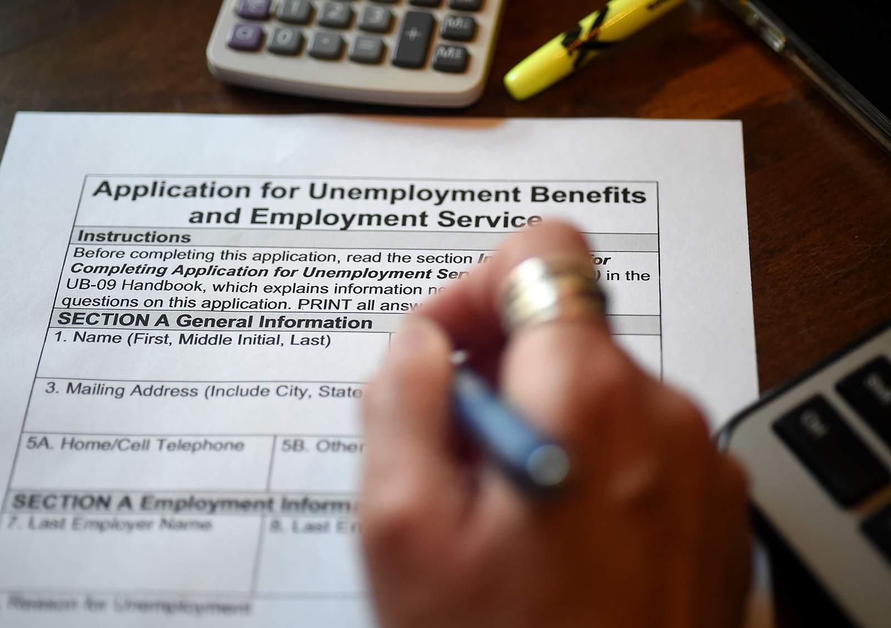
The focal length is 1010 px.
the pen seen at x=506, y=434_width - 1.1 cm
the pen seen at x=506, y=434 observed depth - 22.0 cm
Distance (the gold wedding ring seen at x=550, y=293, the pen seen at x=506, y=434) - 4.2 cm
